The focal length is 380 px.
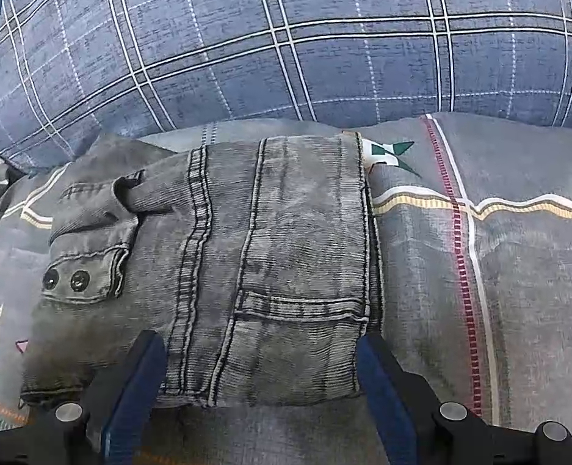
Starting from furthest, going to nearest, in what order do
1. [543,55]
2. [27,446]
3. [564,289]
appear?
[543,55], [564,289], [27,446]

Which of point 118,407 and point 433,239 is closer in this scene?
point 118,407

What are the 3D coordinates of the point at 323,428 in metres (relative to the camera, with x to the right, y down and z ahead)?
(0.023, 0.111, 0.194)

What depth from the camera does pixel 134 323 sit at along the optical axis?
0.635 ft

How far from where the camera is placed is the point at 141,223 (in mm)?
229

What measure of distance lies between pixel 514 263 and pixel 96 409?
24.7 cm

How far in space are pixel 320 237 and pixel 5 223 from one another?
0.383 m

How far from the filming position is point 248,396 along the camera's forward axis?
0.176m

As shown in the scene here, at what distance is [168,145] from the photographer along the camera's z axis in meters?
0.396

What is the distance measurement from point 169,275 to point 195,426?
0.312 feet

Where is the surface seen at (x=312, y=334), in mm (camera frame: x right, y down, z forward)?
(14, 52, 189)

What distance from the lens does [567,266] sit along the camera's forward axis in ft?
0.687

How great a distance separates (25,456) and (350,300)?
16.5cm

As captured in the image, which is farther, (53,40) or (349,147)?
(53,40)

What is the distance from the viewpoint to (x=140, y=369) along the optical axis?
0.311ft

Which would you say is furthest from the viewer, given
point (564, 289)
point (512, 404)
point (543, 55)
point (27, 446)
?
point (543, 55)

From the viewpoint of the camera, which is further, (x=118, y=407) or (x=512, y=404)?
(x=512, y=404)

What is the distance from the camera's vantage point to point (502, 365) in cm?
18.4

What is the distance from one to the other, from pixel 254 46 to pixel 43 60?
0.266 meters

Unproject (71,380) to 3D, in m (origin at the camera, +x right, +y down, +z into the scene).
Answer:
(-0.120, 0.084, 0.177)

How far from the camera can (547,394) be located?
16.7 centimetres

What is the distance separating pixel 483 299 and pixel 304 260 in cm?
11.6

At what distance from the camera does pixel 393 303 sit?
0.219 metres
